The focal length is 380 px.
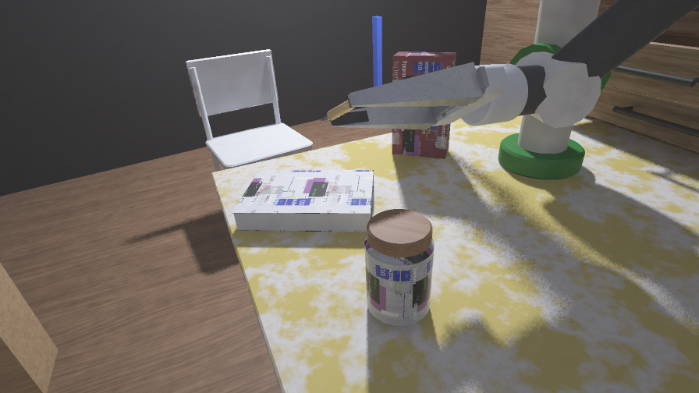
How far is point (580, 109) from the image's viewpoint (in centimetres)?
43.2

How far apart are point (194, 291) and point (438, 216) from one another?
4.669ft

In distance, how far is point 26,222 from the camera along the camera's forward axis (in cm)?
221.3

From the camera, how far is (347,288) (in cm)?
41.3

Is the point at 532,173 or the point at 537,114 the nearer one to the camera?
the point at 537,114

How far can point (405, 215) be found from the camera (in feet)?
1.149

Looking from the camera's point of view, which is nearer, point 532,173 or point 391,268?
point 391,268

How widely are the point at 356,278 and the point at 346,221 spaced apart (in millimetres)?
96

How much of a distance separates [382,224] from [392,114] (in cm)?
13.0

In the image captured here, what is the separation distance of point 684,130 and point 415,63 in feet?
1.500

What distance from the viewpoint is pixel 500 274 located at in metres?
0.419

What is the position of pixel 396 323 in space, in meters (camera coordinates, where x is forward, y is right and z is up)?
(0.356, 0.045, -0.121)

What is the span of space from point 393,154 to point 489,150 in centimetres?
18.1

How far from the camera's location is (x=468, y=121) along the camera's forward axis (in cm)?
42.3

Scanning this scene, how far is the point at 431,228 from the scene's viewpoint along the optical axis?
0.332 metres

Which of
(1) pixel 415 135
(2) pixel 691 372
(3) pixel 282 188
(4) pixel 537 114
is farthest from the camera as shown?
(1) pixel 415 135

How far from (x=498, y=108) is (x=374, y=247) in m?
0.201

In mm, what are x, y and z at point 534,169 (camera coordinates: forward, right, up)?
(595, 292, 43)

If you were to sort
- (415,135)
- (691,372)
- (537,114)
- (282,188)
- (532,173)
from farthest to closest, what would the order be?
1. (415,135)
2. (532,173)
3. (282,188)
4. (537,114)
5. (691,372)

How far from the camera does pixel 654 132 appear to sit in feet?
2.290

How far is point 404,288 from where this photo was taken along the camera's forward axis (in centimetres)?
33.3

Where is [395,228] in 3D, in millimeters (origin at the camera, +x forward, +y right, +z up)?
(333, 40, -29)
